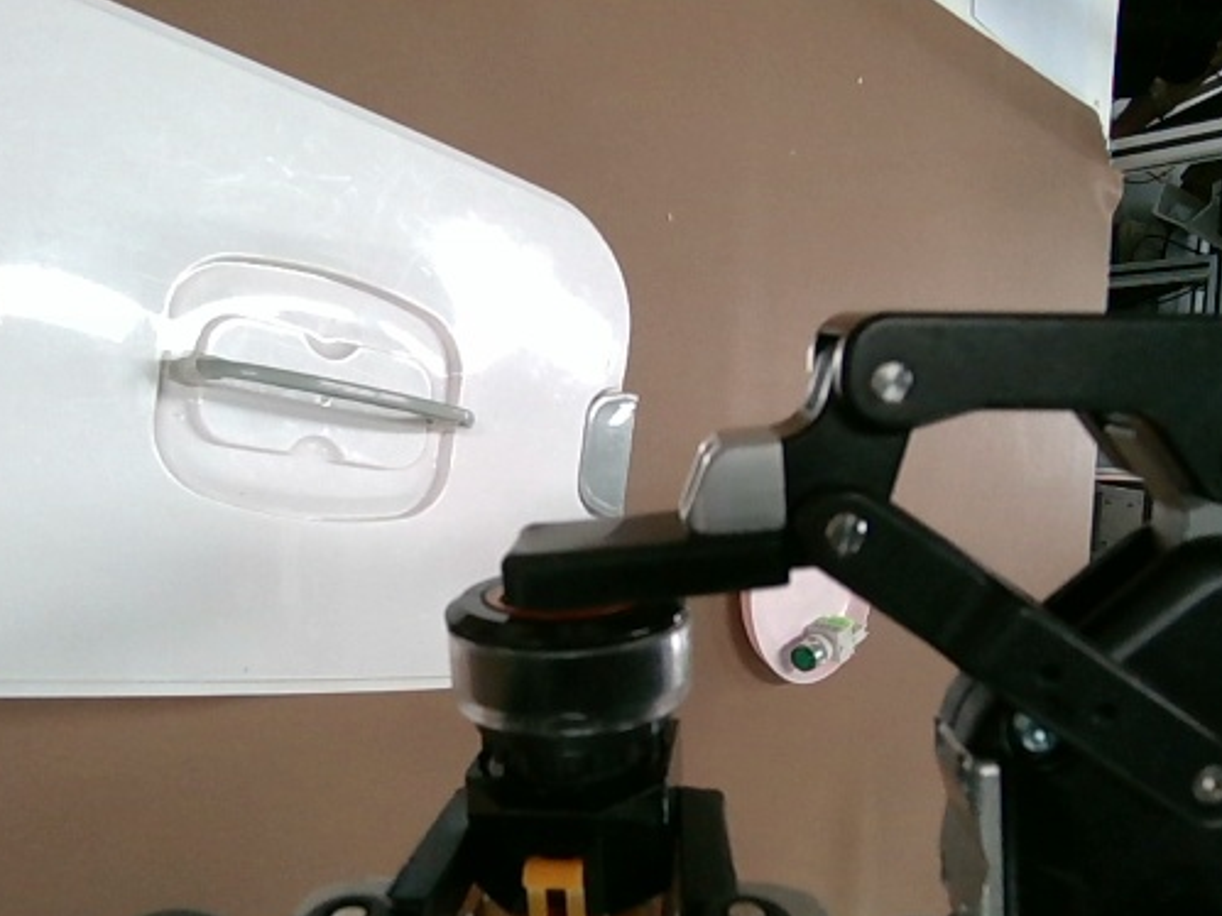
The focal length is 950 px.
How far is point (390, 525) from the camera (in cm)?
39.9
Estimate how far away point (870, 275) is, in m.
0.875
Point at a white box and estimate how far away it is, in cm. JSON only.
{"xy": [96, 214], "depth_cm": 31.4}
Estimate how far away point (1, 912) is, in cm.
44.1
